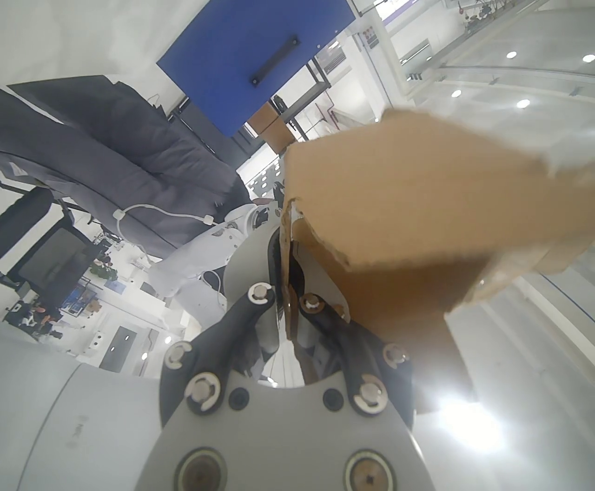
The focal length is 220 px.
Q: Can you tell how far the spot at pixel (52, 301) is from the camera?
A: Somewhere near 139.4 centimeters.
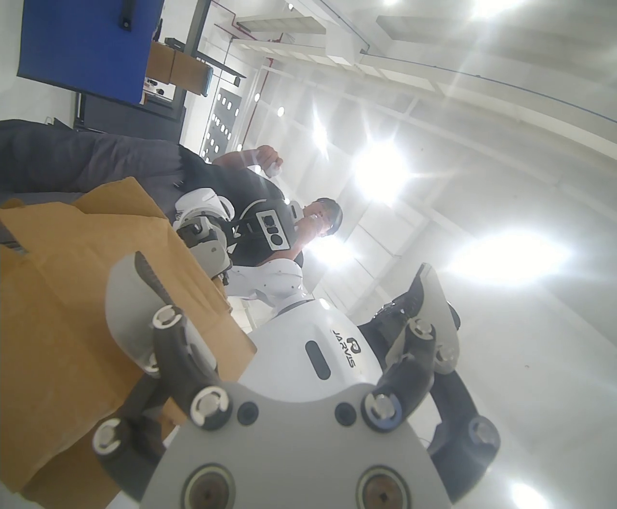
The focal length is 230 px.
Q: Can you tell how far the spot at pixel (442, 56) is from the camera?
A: Somewhere near 430.8 centimeters.
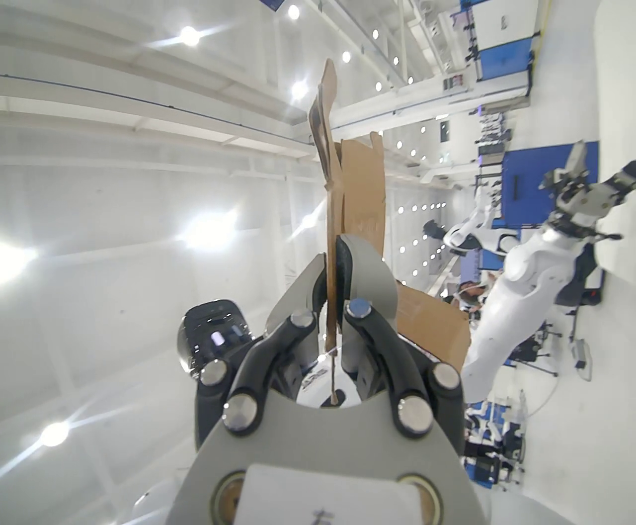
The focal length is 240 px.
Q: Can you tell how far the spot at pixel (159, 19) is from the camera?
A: Somewhere near 323.3 centimeters.
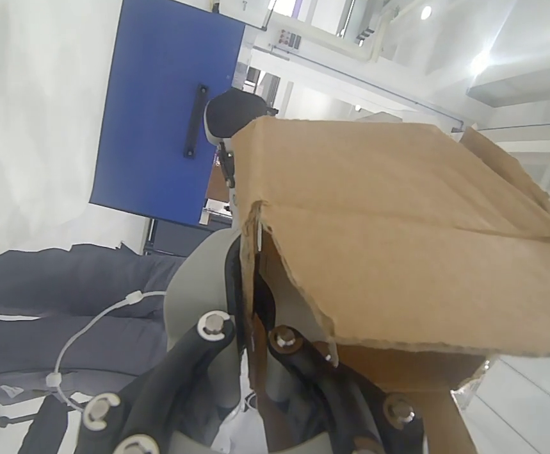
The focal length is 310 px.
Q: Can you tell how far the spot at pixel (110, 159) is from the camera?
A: Somewhere near 58.0 centimeters.
